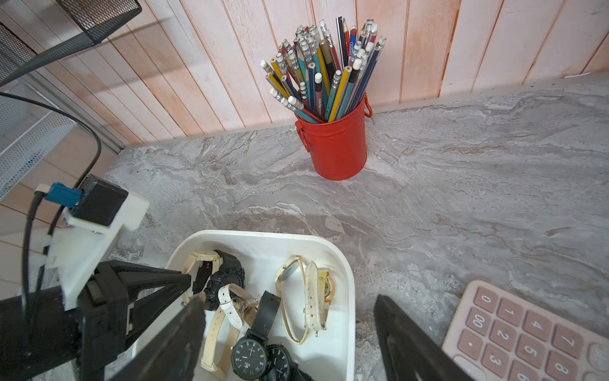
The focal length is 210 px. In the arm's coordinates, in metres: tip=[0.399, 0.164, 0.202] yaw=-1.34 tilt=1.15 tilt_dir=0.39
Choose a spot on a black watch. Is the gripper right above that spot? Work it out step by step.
Black watch: at (250, 355)
Spot straight below the gripper: (348, 343)
Error right in the image: about -0.104 m
Error up in the image: about -0.009 m
Image right, in the arm's axes = (cos(yaw), sin(yaw)) = (cos(-1.34), sin(-1.34)) = (0.229, -0.973)
Image up, in the arm's axes = (-sin(yaw), cos(yaw)) = (0.973, 0.229)
Move = error right * image right + error up * image up = -0.104 * (0.229, -0.973) + (-0.009) * (0.973, 0.229) = (-0.033, 0.099) m
Target = tip + move = (0.399, 0.164) + (-0.033, 0.099) = (0.366, 0.263) m
Length of the move = sqrt((-0.033)^2 + 0.099^2) = 0.104 m
Lined up (within 0.02 m)? 0.104 >= 0.02, so no
